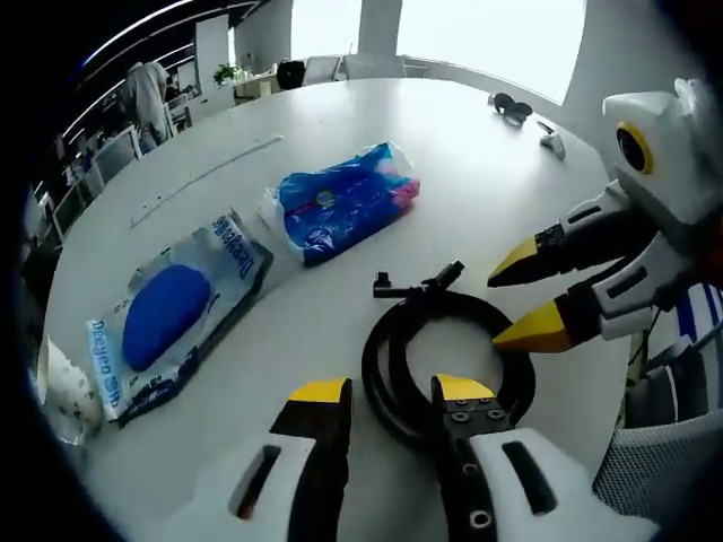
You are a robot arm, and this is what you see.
The Euclidean distance from the white desk near column 473, row 180 to the surface at column 530, row 154 measures 27.5 centimetres.
The surface at column 311, row 86 is at a depth of 71.4 centimetres.
The surface at column 385, row 466 has a depth from the camera of 10.0 centimetres.
The camera sees the white desk near column 473, row 180 at a depth of 27.6 centimetres.
Taking the surface at column 415, row 258 as the reference, the surface at column 530, row 154 is farther away by 20.8 centimetres.
